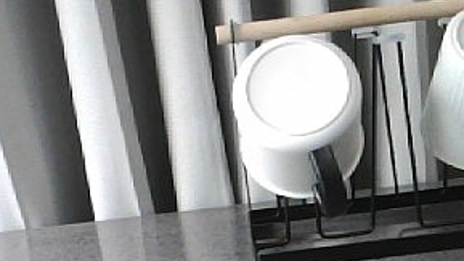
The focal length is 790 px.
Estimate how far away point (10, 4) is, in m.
0.734
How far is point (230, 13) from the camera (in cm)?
72.5
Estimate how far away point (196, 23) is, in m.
0.736
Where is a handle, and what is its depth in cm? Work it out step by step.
Location: (329, 188)
Opposite edges: (316, 149), (339, 216)
Size in the image = sqrt((339 - 316)^2 + (216 - 149)^2) = 71 px
True size: about 5.0 cm
Distance = focal length * true size / size in the image = 790 * 5.0 / 71 = 55.6 cm
